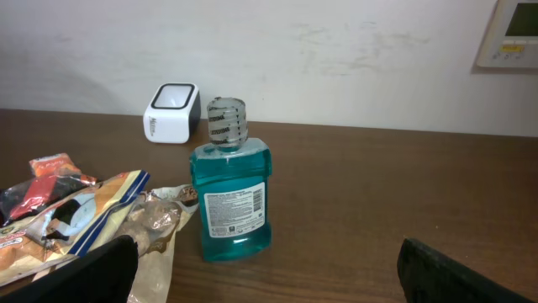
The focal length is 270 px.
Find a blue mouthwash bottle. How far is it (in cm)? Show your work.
Pixel: (230, 161)
Opposite edges: (192, 179), (266, 179)
Size in the image = 266 - 192 = 74 px
Physical size ≈ 6.8 cm
Depth = focal length × physical size / size in the image = 270 × 6.8 / 74 = 24.8 cm
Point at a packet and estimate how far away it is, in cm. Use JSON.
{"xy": [45, 239], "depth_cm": 23.2}
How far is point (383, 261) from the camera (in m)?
0.296
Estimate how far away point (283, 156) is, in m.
0.494
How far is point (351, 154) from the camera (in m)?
0.501
